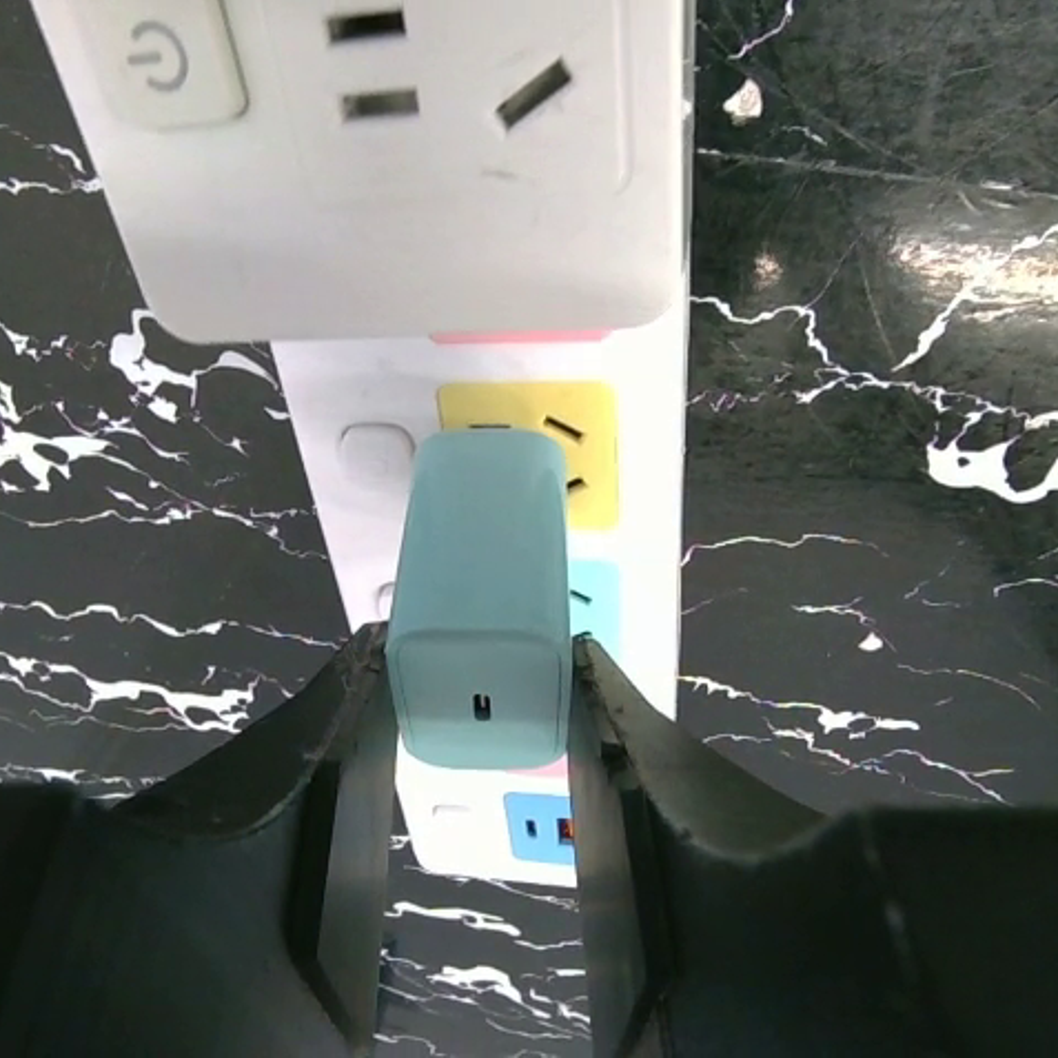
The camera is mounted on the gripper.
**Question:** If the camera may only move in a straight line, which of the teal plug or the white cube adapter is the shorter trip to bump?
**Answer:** the white cube adapter

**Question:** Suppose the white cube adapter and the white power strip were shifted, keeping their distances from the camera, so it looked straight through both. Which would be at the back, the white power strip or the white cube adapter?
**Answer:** the white power strip

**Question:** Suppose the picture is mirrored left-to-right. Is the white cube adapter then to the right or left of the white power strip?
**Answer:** right

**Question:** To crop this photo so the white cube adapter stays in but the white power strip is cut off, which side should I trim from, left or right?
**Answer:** right

